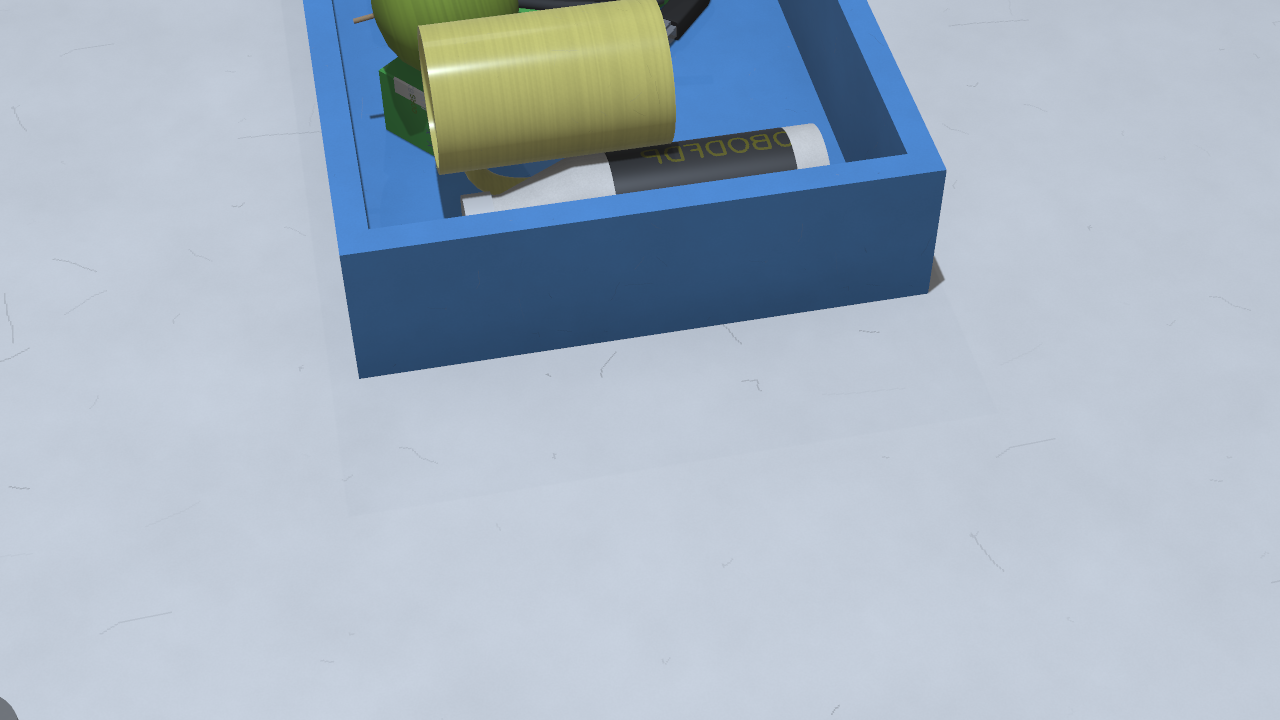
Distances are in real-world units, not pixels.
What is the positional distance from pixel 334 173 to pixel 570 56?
0.371 feet

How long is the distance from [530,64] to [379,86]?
173 mm

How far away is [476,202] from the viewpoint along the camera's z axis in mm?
862

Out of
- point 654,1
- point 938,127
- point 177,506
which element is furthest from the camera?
point 938,127

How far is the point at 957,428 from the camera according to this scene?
829 millimetres

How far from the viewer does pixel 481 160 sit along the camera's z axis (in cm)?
84.9

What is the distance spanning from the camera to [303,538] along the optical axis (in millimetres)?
789

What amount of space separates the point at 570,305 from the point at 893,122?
0.163m

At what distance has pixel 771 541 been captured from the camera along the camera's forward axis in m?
0.788

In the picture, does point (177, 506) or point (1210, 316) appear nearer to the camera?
point (177, 506)

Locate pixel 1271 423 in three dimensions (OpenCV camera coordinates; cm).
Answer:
(27.1, 2.7, 83.1)

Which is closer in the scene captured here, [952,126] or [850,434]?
[850,434]

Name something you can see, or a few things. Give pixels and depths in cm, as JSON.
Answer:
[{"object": "mug", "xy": [546, 87], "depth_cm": 83.2}]

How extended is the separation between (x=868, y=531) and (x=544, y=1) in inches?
12.54

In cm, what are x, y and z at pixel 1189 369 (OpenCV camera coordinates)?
(24.2, 0.4, 85.2)

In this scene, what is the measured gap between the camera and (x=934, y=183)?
32.84 inches

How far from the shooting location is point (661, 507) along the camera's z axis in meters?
0.800

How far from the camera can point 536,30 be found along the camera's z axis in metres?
0.839
